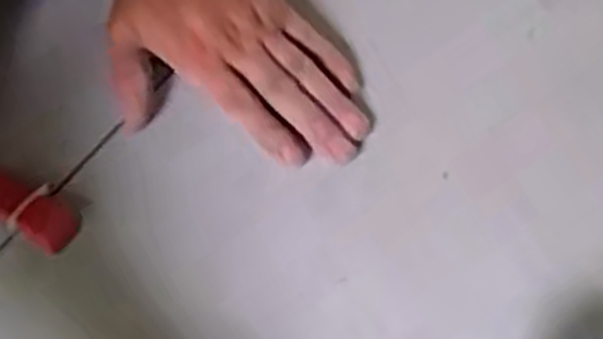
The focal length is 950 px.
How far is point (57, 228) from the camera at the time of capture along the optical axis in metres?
0.504

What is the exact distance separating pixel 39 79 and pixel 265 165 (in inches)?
6.45

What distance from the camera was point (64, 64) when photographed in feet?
1.930

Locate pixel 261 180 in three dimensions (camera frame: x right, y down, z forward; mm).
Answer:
(-23, 6, 527)

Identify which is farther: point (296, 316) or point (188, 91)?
point (188, 91)

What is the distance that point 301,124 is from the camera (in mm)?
536

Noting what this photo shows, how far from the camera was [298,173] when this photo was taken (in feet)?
1.732

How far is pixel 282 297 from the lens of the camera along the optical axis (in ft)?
1.628

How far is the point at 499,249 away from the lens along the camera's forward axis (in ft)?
1.698

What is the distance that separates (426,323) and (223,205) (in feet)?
0.420

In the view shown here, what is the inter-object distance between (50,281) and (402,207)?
0.194 m

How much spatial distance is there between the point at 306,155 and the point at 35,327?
0.173 meters

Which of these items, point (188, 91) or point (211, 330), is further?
point (188, 91)

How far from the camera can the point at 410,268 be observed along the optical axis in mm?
498

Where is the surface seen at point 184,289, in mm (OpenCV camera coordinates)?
(-62, 64, 501)

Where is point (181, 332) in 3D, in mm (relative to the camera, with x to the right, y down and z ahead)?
(-62, 85, 490)

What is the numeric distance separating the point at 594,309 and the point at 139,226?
0.810 ft

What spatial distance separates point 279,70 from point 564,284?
0.648ft

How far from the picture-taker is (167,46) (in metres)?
0.549

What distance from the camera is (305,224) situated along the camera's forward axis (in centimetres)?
51.3
